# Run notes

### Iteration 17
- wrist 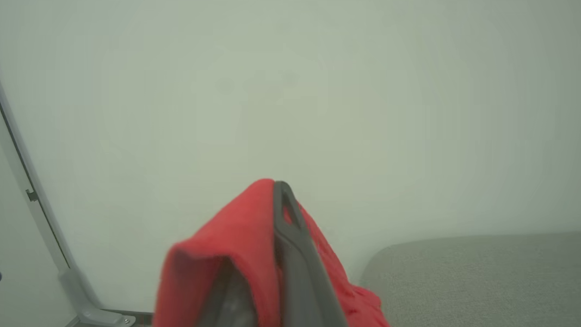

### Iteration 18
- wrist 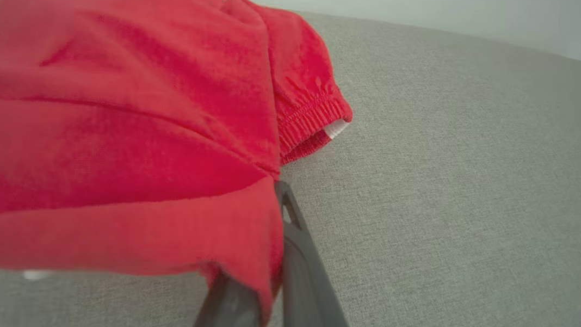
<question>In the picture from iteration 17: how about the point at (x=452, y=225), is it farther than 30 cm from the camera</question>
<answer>yes</answer>
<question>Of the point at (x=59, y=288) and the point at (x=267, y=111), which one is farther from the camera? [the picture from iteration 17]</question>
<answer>It's the point at (x=59, y=288).</answer>
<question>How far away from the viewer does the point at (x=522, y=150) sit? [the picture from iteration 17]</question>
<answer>Close to 44.8 cm.</answer>
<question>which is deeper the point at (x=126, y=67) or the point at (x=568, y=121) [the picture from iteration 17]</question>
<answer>That would be the point at (x=126, y=67).</answer>
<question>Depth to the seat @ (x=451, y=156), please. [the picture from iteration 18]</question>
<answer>I'd estimate 21.1 cm.</answer>
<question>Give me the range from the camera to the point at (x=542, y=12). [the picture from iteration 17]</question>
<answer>Depth: 39.1 cm.</answer>
